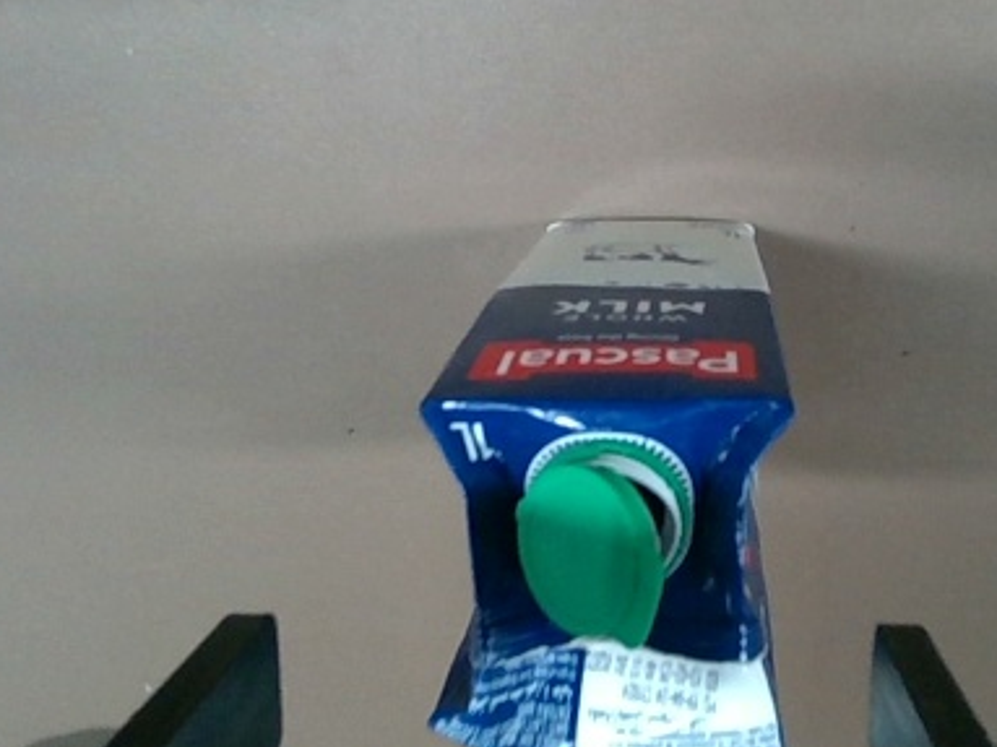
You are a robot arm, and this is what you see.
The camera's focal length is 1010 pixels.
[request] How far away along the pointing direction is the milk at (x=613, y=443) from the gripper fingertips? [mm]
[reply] Moving straight along its axis, the tool tip reaches the level of the milk at (x=613, y=443) after 25 mm.
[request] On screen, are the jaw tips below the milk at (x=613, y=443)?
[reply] Yes.
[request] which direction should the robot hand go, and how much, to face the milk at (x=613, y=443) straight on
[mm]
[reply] Lining the jaws up with the milk at (x=613, y=443) requires a translation of 5 mm to the right and 33 mm up.
